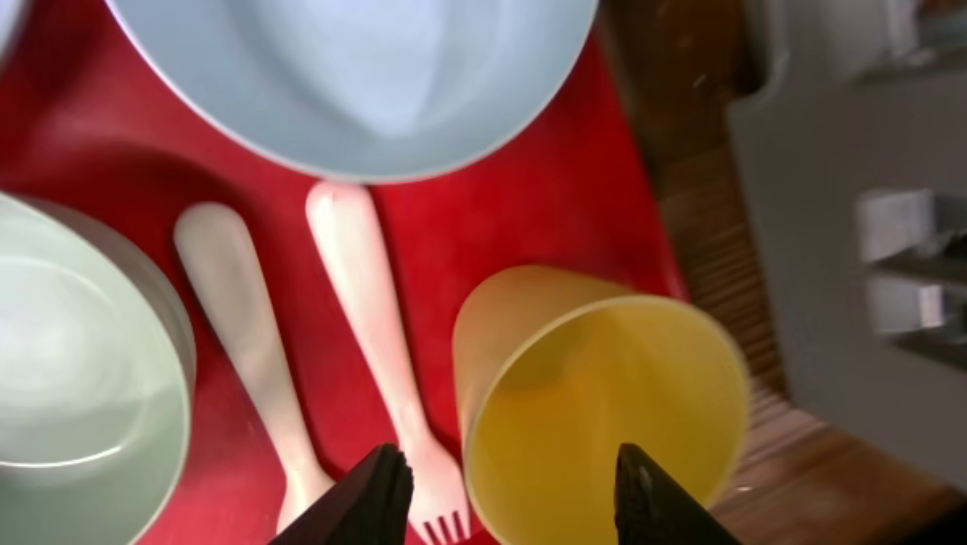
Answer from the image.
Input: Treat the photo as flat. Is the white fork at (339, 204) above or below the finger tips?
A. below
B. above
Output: B
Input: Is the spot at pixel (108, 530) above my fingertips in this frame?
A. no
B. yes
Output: A
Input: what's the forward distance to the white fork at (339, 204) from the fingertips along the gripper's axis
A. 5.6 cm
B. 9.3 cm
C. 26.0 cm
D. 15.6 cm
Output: B
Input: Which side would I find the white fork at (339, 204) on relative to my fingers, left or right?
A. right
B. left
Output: B
